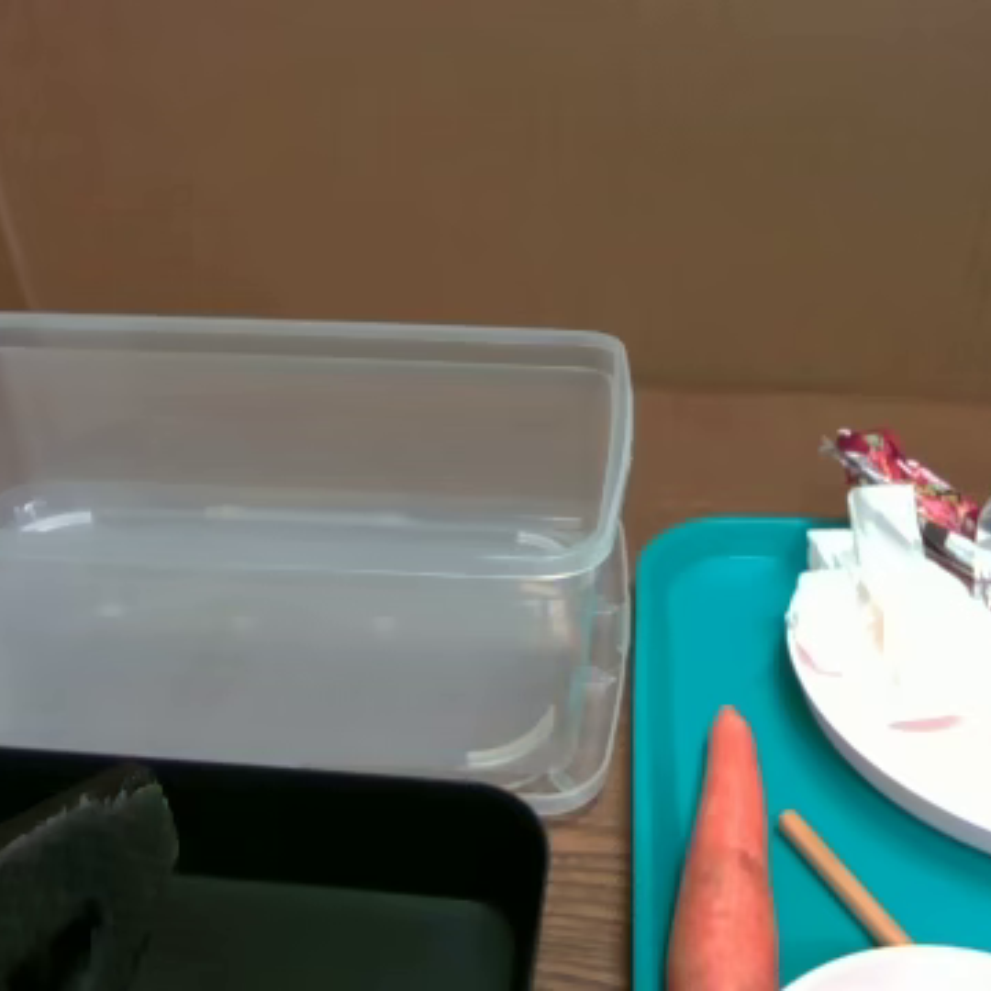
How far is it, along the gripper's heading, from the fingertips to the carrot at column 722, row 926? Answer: 9.2 cm
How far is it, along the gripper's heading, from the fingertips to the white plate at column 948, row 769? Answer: 16.6 cm
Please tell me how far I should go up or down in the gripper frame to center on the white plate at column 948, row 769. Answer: 14.9 cm down
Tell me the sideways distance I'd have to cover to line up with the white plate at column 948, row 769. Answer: 12.1 cm to the right
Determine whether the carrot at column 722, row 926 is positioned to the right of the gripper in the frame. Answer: Yep
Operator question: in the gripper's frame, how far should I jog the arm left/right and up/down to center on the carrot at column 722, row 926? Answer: 3.3 cm to the right, 13.4 cm down
